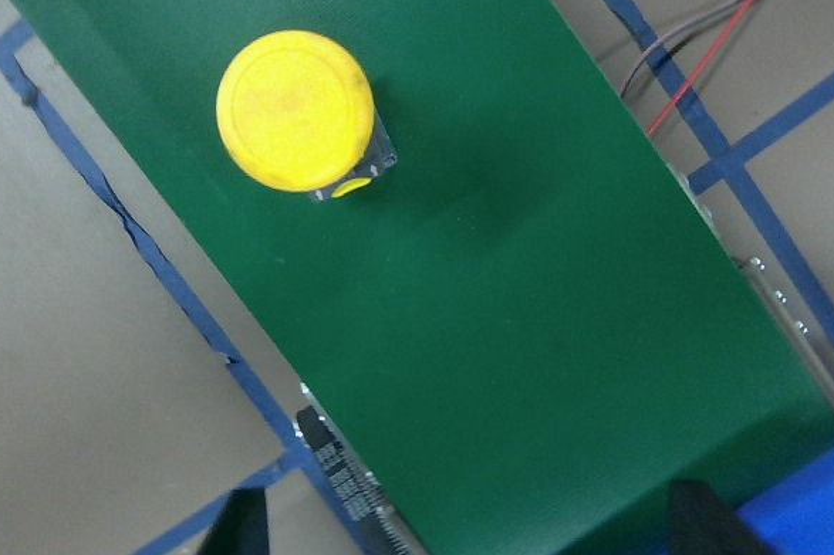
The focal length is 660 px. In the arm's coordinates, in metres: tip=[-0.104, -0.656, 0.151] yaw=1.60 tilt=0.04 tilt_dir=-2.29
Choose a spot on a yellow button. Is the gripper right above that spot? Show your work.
Yellow button: at (293, 98)
Going straight down, the gripper lands at: (455, 401)
Offset right in the image ≈ -0.039 m
Offset up in the image ≈ 0.097 m
Image right, in the arm's axes = (cos(yaw), sin(yaw)) = (cos(1.60), sin(1.60)) = (-0.029, 1.000)
Image up, in the arm's axes = (-sin(yaw), cos(yaw)) = (-1.000, -0.029)
Move = offset right · image right + offset up · image up = -0.039 · (-0.029, 1.000) + 0.097 · (-1.000, -0.029) = (-0.096, -0.042) m
Goal = tip + move = (-0.104, -0.656) + (-0.096, -0.042) = (-0.200, -0.698) m
Length of the move = √((-0.096)² + (-0.042)²) = 0.105 m
Lined up (within 0.02 m)? 0.105 ≥ 0.02, so no
